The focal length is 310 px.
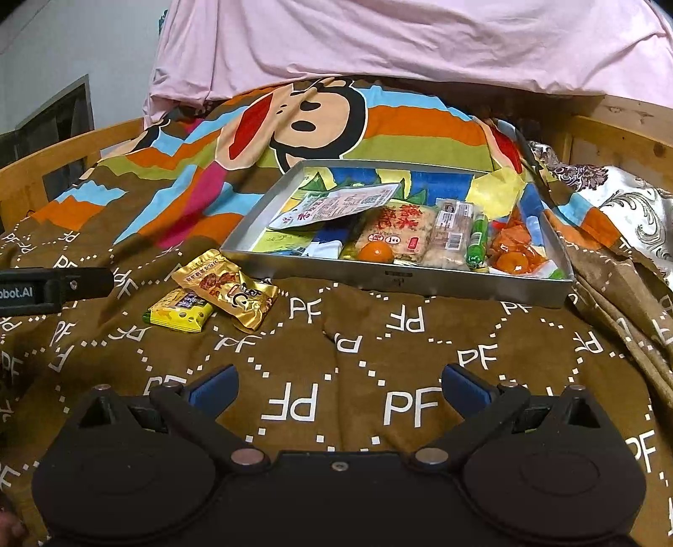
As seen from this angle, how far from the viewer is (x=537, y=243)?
0.308 metres

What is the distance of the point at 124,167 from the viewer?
494 millimetres

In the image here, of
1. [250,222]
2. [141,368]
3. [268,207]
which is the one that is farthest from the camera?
[268,207]

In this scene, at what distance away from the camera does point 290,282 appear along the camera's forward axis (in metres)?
0.299

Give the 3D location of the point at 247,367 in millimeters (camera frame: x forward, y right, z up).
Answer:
(202, -63, -52)

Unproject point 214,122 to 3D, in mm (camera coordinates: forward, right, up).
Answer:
(593, -283, 378)

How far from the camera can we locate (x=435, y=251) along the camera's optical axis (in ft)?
0.925

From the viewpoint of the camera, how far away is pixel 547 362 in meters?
0.182

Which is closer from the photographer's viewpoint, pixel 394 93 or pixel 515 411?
pixel 515 411

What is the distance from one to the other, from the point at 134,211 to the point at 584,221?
61.5 centimetres

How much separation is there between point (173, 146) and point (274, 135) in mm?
318

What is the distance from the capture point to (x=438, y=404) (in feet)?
0.543

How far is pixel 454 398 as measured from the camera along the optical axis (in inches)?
4.43

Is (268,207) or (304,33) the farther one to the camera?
(304,33)

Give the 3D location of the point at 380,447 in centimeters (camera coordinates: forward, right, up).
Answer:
(15.1, 2.1, -8.3)

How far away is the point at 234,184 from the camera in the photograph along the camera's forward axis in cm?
43.6

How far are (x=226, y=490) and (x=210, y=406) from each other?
2.37 inches

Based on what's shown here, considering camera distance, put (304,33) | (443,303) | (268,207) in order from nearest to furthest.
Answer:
1. (443,303)
2. (268,207)
3. (304,33)

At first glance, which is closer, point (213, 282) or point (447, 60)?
point (213, 282)

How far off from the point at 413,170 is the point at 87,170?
70.3 centimetres

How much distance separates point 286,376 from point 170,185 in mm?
404

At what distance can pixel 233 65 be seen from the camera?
2.239 feet

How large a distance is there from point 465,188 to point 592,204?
19.4cm
